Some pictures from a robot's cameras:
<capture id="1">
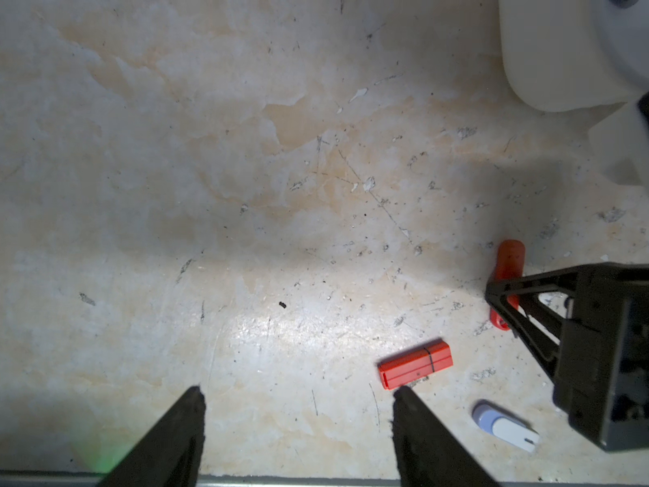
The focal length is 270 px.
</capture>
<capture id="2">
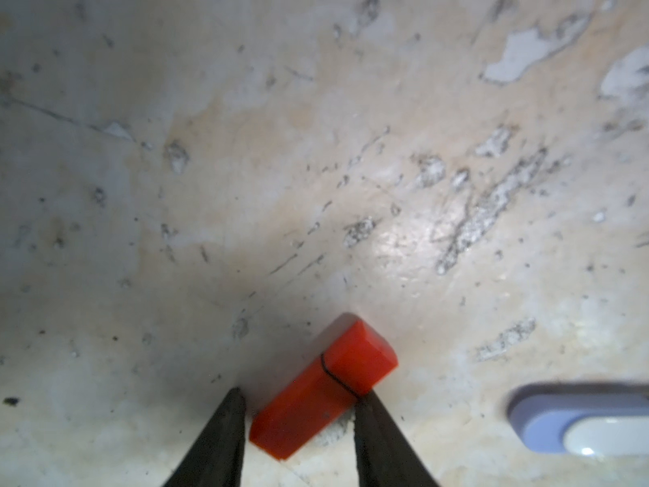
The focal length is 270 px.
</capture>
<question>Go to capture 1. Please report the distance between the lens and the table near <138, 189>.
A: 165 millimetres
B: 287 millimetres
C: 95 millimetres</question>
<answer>A</answer>
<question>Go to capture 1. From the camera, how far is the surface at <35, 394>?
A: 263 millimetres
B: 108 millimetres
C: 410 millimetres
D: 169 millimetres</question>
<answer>D</answer>
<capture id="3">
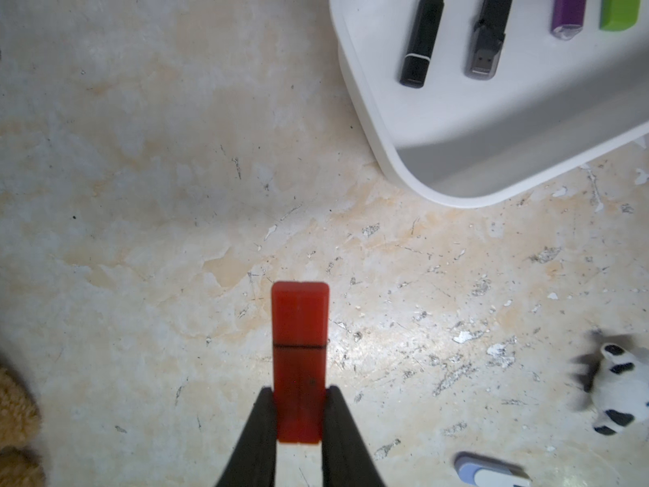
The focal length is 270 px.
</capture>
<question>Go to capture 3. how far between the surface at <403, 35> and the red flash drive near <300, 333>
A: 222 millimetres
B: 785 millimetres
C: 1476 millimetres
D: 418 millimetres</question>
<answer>A</answer>
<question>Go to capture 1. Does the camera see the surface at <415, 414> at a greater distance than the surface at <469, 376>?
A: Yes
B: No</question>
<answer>B</answer>
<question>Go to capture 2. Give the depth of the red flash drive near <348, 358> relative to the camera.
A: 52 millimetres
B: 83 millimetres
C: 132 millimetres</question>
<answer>B</answer>
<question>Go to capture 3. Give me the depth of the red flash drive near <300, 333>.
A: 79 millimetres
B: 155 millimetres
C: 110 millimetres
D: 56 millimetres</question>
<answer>A</answer>
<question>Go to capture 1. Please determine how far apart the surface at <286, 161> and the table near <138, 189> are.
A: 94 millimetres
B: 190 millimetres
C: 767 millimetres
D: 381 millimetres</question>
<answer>A</answer>
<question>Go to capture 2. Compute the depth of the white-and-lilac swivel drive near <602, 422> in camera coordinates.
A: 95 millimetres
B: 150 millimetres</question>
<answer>A</answer>
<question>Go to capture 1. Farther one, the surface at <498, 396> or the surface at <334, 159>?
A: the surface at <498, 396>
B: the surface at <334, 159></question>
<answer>A</answer>
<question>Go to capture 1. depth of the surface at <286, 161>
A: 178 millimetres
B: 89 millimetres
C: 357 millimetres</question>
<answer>A</answer>
